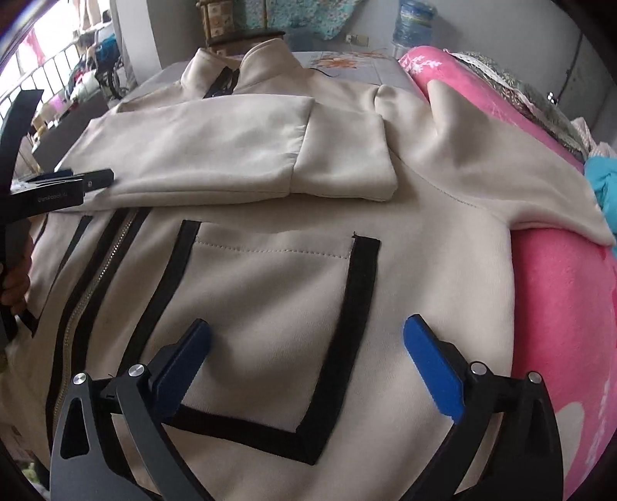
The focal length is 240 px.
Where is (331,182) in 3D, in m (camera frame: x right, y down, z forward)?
(0.016, -0.044, 0.141)

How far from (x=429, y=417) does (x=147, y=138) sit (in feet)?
1.063

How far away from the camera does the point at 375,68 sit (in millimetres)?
315

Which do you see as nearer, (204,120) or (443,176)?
(443,176)

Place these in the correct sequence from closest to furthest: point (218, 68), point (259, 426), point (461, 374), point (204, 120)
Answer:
point (461, 374), point (259, 426), point (204, 120), point (218, 68)

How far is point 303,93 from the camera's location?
0.793 ft

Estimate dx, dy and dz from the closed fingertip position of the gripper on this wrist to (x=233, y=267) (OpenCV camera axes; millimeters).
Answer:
(-42, -29, 1)

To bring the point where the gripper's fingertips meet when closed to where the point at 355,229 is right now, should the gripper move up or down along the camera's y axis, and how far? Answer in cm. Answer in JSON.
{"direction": "up", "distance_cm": 5.1}

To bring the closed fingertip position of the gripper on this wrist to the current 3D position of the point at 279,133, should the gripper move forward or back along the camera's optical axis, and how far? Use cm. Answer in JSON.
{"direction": "forward", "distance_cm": 4.0}

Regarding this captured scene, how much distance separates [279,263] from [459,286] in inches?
4.03

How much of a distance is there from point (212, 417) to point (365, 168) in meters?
0.171

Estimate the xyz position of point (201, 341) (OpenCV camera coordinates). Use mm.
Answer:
(-48, 40, 97)

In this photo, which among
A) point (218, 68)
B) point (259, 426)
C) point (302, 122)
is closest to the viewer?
point (259, 426)

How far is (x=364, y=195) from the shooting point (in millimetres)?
141

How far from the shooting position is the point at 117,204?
15.0cm

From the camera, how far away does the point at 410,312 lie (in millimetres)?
114

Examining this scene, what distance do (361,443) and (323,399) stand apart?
0.099ft

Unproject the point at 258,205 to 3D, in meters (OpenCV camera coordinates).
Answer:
(-0.030, -0.031, 0.148)

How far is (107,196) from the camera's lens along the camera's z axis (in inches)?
5.99

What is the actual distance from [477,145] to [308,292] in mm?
195

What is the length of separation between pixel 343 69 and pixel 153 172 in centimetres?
34.8

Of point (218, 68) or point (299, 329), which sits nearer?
point (299, 329)

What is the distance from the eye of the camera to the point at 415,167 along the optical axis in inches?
5.95

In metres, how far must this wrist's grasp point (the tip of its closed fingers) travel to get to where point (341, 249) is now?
0.044

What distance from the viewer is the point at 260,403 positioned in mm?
96

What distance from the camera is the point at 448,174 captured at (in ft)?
0.472

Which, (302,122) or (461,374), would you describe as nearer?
(461,374)
